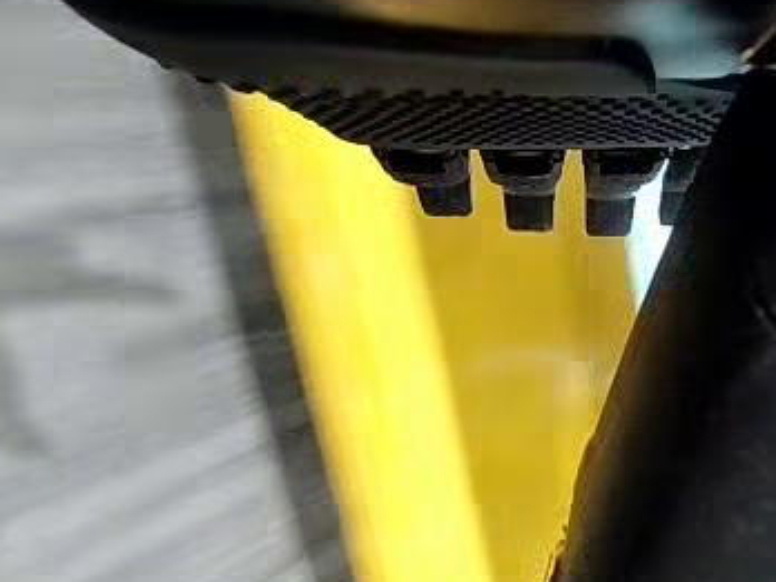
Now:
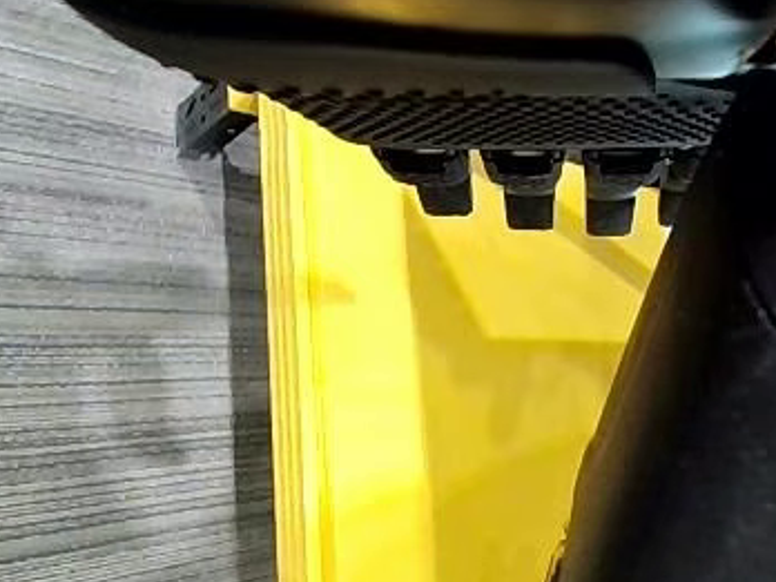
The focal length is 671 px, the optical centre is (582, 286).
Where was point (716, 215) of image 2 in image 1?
on the gripper
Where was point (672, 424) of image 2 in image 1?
on the gripper
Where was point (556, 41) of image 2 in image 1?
on the gripper
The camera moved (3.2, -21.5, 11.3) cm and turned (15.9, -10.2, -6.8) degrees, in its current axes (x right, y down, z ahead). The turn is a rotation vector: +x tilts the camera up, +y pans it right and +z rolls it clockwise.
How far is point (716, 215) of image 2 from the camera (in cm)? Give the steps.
Same point in image 1: it moves with the camera, so can't triangulate
Estimated depth ≈ 6.6 cm
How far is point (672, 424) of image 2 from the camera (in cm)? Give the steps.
Same point in image 1: it moves with the camera, so can't triangulate
Estimated depth ≈ 6.9 cm
